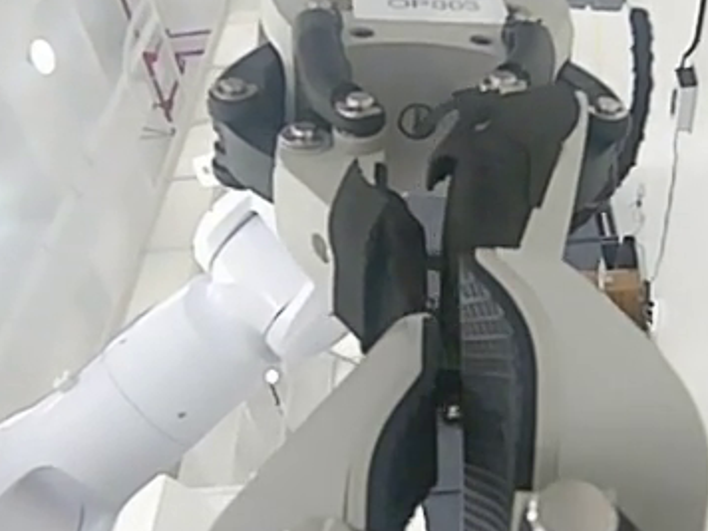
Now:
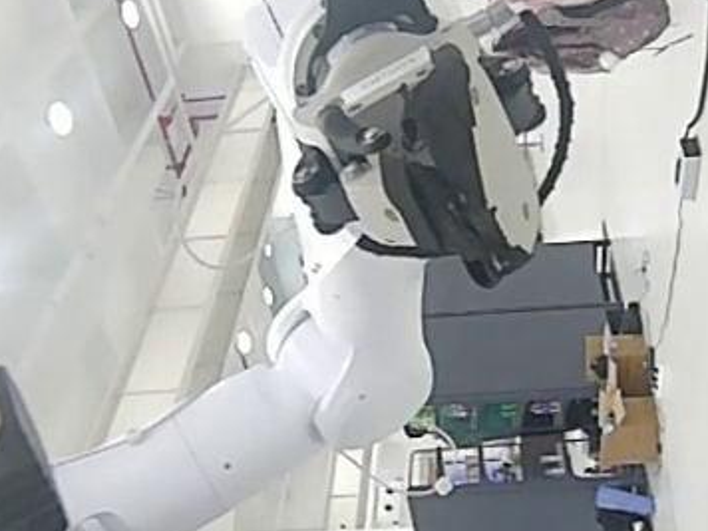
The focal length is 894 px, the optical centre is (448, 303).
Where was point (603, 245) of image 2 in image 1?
hidden
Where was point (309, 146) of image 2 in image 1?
moved
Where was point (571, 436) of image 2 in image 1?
hidden
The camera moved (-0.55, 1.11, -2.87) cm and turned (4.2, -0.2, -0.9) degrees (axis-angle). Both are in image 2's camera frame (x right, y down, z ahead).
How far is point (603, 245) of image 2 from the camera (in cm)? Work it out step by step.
Same point in image 1: hidden, so can't triangulate
Estimated depth ≈ 522.5 cm
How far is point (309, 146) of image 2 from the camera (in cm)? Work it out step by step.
Same point in image 1: it moved, so can't triangulate
Estimated depth ≈ 29.5 cm
